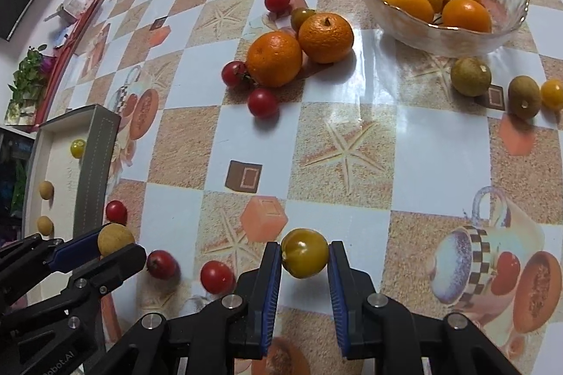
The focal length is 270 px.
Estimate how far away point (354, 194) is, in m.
0.15
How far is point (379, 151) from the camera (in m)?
0.15
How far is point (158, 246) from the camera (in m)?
0.18
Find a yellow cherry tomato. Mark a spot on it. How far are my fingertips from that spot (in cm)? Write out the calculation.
Where the fingertips would meet: at (305, 257), depth ≈ 12.9 cm
Yellow cherry tomato: at (305, 252), depth ≈ 10.9 cm
Forward = object depth - fingertip depth = 10.9 - 12.9 = -2.0 cm
Right of the fingertips ≈ 0.0 cm
Down from the fingertips ≈ -0.8 cm
Distance = sqrt(forward^2 + right^2 + down^2) = sqrt((-2.0)^2 + 0.0^2 + (-0.8)^2) = 2.2 cm
